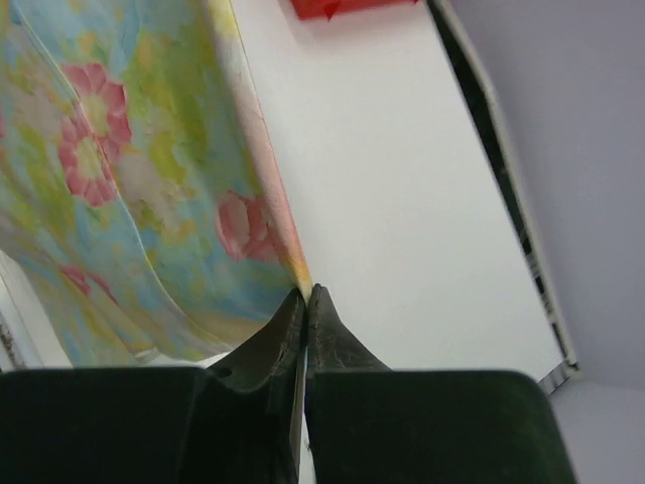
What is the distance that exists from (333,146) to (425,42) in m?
0.257

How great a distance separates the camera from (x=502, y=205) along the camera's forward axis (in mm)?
676

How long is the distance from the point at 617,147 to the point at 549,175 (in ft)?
0.363

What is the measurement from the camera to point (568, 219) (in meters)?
0.625

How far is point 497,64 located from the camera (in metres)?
0.642

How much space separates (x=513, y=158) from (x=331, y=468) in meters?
0.743

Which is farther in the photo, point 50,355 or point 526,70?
point 526,70

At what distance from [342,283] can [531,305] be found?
370mm

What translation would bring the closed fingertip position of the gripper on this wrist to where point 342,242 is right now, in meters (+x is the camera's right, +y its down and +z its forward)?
(0.029, -0.022, 0.395)

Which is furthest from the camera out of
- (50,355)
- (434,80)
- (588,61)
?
(434,80)

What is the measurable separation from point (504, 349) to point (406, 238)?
261mm

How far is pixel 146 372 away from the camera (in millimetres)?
34

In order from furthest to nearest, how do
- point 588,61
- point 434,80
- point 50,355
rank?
point 434,80 > point 588,61 > point 50,355

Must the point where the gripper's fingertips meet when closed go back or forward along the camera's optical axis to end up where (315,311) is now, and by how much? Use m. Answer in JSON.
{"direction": "back", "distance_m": 0.033}

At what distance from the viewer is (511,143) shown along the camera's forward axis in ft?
2.207

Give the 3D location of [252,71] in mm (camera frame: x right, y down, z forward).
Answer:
(-93, -223, 510)

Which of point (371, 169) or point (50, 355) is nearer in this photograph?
point (50, 355)

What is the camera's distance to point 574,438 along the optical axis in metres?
0.539

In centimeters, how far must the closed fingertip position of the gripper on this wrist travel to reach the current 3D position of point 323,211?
39.1

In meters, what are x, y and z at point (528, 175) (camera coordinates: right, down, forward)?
(0.343, -0.116, 0.666)

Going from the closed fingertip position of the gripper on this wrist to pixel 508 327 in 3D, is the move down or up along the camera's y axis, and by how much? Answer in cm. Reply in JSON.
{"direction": "down", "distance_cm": 11.8}

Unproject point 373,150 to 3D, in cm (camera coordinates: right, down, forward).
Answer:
(7.1, -13.6, 57.6)

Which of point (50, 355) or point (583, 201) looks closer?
point (50, 355)

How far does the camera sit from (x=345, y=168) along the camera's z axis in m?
0.554

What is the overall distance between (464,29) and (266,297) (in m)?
0.689

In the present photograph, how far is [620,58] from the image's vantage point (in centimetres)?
48.8

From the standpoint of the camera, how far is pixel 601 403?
57.4 cm
